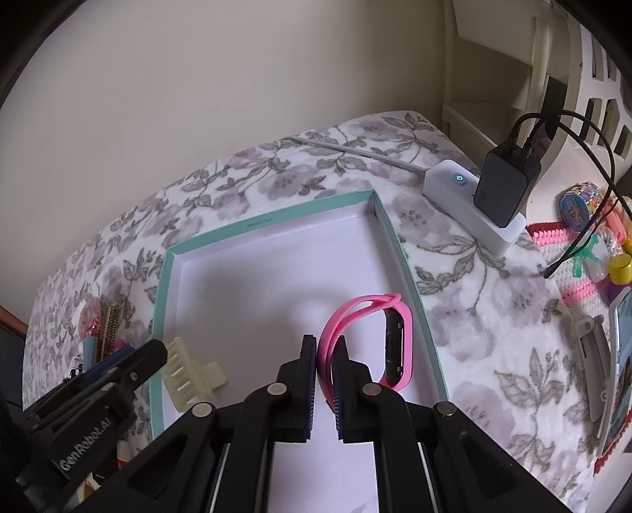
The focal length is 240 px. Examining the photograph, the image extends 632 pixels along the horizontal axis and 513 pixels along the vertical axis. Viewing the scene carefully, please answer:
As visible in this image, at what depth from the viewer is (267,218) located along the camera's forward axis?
23.0 centimetres

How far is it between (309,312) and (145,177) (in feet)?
1.371

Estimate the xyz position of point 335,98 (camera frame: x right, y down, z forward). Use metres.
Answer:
(0.025, -0.303, 0.329)

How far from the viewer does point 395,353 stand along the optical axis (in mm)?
118

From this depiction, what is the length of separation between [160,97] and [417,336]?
0.476 m

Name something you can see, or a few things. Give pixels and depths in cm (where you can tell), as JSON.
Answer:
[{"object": "photo card", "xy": [622, 355]}, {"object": "pink wristband", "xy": [369, 339], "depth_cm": 18.1}, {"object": "pink band", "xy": [407, 332]}]

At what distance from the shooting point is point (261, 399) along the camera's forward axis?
0.241ft

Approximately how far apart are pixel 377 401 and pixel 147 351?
13.4cm

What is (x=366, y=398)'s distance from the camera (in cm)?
7.5

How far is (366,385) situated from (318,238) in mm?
172

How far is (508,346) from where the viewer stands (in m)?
0.152

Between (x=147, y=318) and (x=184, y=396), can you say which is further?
(x=147, y=318)

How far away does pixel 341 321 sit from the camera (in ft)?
0.368

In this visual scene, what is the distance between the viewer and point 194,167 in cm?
36.6

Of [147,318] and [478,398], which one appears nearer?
[478,398]

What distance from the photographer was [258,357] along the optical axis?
0.621ft

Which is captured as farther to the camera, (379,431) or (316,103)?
(316,103)

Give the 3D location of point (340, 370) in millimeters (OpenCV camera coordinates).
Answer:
(8, 37, 91)
